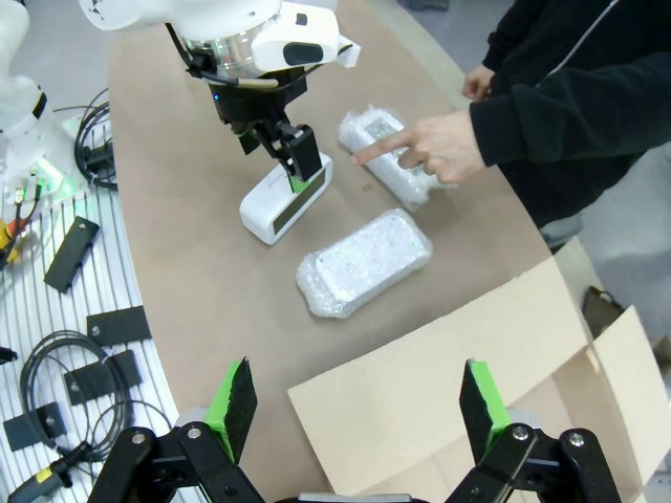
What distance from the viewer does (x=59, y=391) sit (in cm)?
52.3

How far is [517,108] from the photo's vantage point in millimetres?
376

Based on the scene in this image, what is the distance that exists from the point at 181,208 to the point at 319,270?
232 millimetres

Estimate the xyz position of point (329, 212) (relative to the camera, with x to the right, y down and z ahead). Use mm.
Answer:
(-8, -69, 538)

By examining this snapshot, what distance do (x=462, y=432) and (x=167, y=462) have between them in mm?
331

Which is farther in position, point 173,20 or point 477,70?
point 477,70

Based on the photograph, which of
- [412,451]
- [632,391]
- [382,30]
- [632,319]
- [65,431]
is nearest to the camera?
[412,451]

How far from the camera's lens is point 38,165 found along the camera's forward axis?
0.579m

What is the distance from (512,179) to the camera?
0.726 m

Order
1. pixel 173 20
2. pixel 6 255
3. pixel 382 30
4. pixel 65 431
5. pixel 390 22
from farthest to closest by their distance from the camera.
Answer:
pixel 390 22
pixel 382 30
pixel 6 255
pixel 65 431
pixel 173 20

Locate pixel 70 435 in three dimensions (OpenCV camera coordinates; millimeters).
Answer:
(-461, 304, 498)

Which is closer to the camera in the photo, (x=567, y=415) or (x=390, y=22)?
(x=567, y=415)

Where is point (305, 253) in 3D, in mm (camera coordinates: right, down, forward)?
(-40, -11, 511)

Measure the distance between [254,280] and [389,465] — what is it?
0.936 feet

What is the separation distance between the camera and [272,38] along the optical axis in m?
0.250

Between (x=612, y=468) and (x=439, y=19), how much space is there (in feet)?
8.645

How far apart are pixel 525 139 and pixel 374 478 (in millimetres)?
395

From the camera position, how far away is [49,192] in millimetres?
636

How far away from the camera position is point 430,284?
514mm

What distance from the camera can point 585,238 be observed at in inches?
62.86

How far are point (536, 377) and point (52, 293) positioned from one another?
2.613 ft

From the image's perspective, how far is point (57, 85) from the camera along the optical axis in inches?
65.32

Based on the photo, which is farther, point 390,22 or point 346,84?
point 390,22
